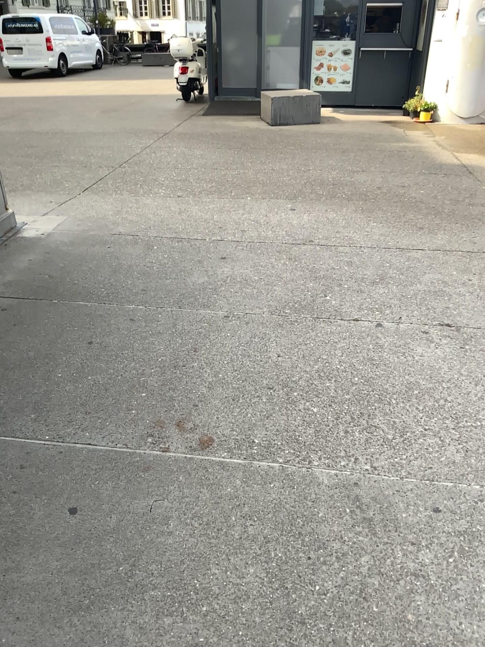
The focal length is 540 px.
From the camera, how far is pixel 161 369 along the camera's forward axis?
254 cm

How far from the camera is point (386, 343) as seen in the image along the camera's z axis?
2.72 m

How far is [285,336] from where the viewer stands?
9.18 ft

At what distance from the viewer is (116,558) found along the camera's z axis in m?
1.61

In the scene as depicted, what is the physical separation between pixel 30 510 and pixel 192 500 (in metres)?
0.53

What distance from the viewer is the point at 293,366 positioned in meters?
2.54

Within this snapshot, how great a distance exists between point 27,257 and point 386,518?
3072 mm

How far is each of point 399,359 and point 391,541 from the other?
109cm

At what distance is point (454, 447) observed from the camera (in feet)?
6.68

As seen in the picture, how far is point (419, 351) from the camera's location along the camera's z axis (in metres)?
2.65

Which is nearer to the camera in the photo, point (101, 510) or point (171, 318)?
point (101, 510)

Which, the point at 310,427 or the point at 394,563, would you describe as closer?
the point at 394,563

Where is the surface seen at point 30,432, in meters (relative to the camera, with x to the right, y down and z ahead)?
(-0.84, 0.46, 2.14)

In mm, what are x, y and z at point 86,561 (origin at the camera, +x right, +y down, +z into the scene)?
(-465, 731, 1607)

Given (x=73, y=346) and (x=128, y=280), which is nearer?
(x=73, y=346)

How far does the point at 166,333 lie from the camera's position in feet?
9.30

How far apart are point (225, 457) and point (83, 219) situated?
3138 millimetres

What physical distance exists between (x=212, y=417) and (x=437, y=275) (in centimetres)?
199

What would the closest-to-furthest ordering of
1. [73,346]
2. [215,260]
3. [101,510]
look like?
1. [101,510]
2. [73,346]
3. [215,260]

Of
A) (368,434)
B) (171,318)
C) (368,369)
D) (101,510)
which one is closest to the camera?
(101,510)

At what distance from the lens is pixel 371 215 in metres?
4.61

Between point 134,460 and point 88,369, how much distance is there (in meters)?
0.69

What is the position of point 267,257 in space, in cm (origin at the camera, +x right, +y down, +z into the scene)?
(19, -41, 378)
